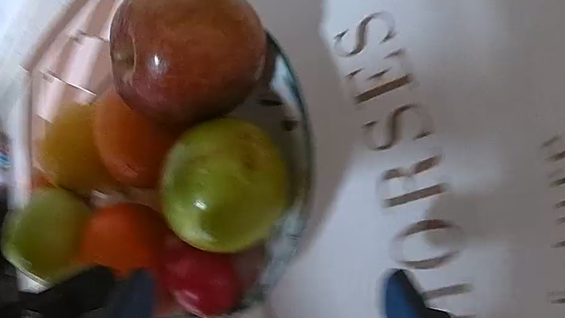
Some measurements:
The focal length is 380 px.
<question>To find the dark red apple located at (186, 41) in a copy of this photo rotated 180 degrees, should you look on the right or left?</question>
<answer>Right</answer>
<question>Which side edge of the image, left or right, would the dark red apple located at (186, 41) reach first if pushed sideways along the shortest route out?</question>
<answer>Left</answer>
